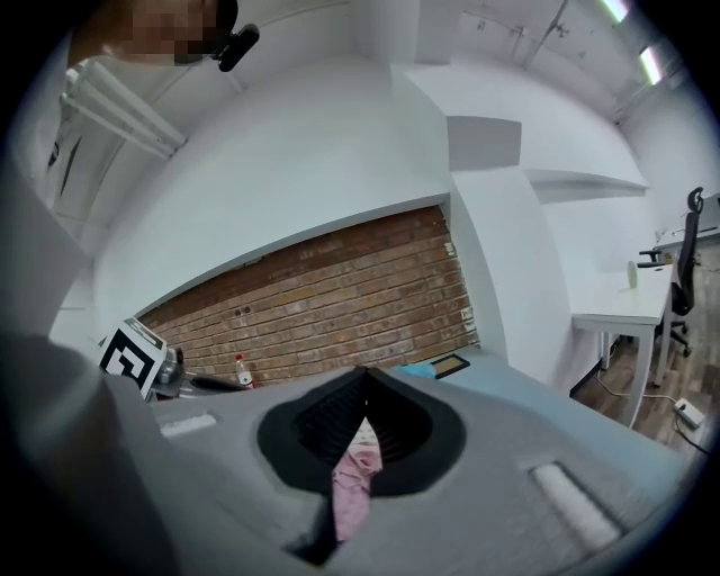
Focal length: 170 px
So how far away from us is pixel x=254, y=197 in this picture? Around 26.6in
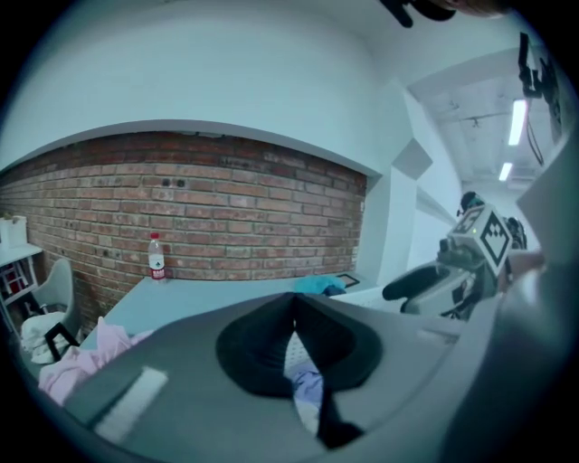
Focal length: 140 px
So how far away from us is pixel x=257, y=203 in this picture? Around 24.6in
